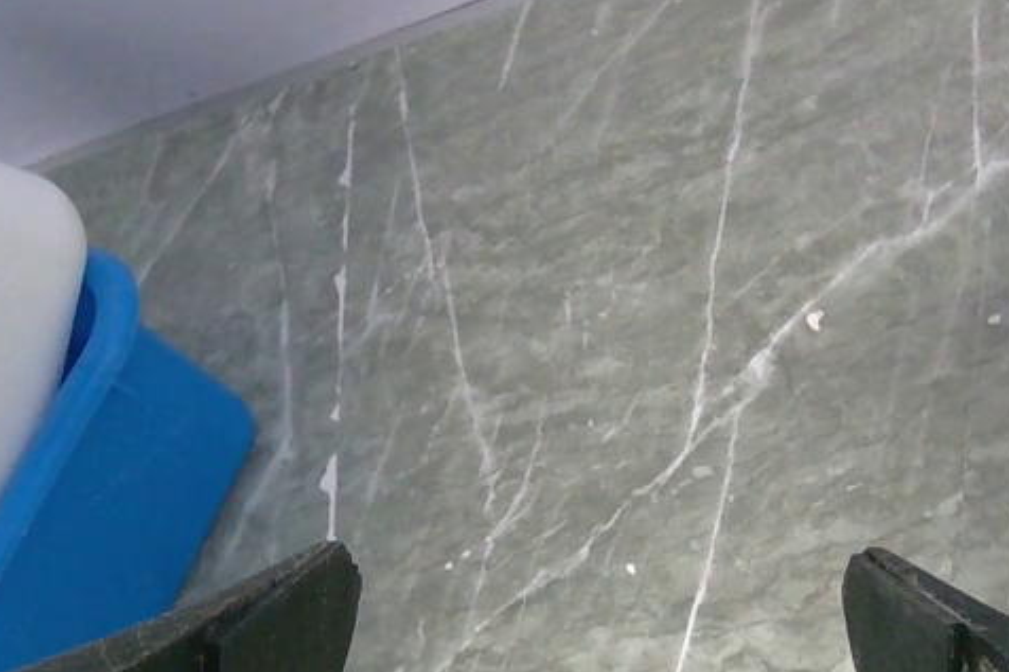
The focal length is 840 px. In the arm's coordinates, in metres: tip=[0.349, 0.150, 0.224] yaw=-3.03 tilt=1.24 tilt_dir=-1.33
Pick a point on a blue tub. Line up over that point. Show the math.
Blue tub: pixel (85, 552)
Spot straight below the gripper: (801, 665)
Offset right in the picture ≈ -0.308 m
Offset up in the picture ≈ 0.049 m
Picture right, in the arm's axes = (cos(yaw), sin(yaw)) = (cos(-3.03), sin(-3.03)) = (-0.994, -0.111)
Picture up, in the arm's axes = (-sin(yaw), cos(yaw)) = (0.111, -0.994)
Move = offset right × picture right + offset up × picture up = -0.308 × (-0.994, -0.111) + 0.049 × (0.111, -0.994) = (0.312, -0.015) m
Target = tip + move = (0.349, 0.150) + (0.312, -0.015) = (0.661, 0.135) m
Length of the move = √(0.312² + (-0.015)²) = 0.312 m
Lined up before moving (within 0.02 m)? 0.312 ≥ 0.02, so no
